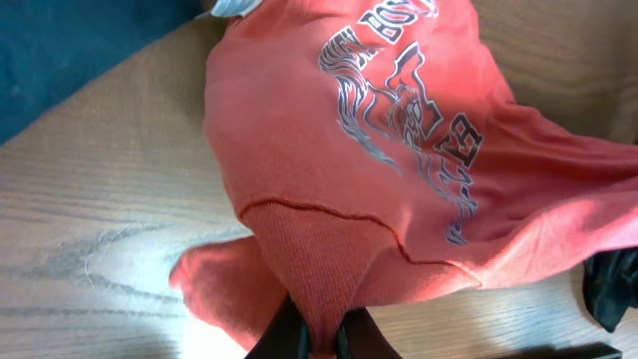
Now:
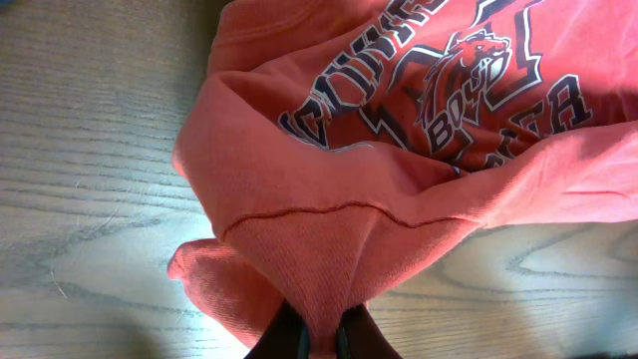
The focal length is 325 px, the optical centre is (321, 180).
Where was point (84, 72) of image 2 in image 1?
[121, 123]
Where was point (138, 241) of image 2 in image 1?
[150, 241]
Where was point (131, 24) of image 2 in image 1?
[152, 93]
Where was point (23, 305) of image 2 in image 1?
[62, 293]
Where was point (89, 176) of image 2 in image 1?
[118, 192]
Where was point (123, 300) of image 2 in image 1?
[135, 290]
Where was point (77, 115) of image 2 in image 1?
[114, 151]
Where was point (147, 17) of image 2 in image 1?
[162, 89]
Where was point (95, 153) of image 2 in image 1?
[124, 176]
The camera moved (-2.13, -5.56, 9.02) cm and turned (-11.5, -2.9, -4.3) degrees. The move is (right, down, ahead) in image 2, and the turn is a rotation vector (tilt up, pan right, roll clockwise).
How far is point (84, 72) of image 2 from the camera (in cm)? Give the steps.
Match in image 1: (121, 123)
Lens distortion: small
Without the rotation = (121, 123) rotated by (11.5, 2.9, 4.3) degrees = (139, 40)
Disparity in x = 139 - 84 = 55 px
Pixels from centre = 139 - 321 = -182 px
Depth = (focal length * move right - pixels from centre * move ahead) / disparity = (325 * (-2.13) - (-182) * 9.02) / 55 = (-692.25 - (-1641.64)) / 55 = 949.39 / 55 = 17.3 cm
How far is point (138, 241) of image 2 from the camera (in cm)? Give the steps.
Match in image 1: (150, 241)
Lens distortion: small
Without the rotation = (150, 241) rotated by (11.5, 2.9, 4.3) degrees = (171, 163)
Disparity in y = 163 - 241 = -78 px
Pixels from centre = 163 - 180 = -17 px
Depth = (focal length * move down - pixels from centre * move ahead) / disparity = (325 * (-5.56) - (-17) * 9.02) / (-78) = (-1807 - (-153.34)) / (-78) = -1653.66 / (-78) = 21.2 cm
